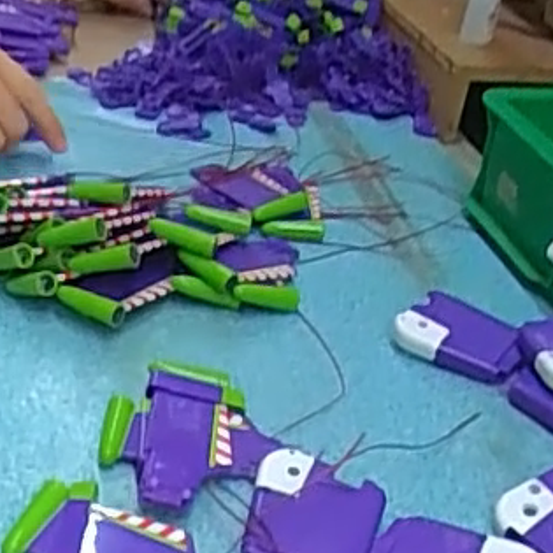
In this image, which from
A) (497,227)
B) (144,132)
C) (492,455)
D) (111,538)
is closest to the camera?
(111,538)

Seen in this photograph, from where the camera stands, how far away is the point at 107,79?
75.3 cm

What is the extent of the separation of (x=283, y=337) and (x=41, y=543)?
187 mm

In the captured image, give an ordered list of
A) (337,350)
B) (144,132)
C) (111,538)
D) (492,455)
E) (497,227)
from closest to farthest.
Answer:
(111,538)
(492,455)
(337,350)
(497,227)
(144,132)

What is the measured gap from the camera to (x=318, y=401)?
46.0 centimetres

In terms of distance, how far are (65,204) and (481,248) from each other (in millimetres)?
253

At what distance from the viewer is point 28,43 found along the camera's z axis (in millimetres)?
786

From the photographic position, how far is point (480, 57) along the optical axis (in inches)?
28.41

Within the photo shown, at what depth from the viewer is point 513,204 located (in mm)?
597

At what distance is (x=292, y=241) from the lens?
22.73 inches

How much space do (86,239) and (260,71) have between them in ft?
1.006

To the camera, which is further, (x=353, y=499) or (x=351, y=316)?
(x=351, y=316)

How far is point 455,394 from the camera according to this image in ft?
1.568

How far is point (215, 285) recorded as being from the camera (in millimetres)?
506

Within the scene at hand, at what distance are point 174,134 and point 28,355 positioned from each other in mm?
275

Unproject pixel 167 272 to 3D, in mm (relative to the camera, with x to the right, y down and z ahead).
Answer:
(-57, -2, 510)

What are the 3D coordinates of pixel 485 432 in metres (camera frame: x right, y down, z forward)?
(0.098, 0.073, 0.459)

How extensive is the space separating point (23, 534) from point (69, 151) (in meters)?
0.331

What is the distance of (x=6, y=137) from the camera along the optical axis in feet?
1.965

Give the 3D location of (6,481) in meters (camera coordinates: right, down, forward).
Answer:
(-0.112, 0.085, 0.394)

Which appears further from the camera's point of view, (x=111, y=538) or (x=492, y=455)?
(x=492, y=455)

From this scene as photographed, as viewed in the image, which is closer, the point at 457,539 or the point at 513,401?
the point at 457,539

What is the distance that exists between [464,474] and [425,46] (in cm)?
41.6
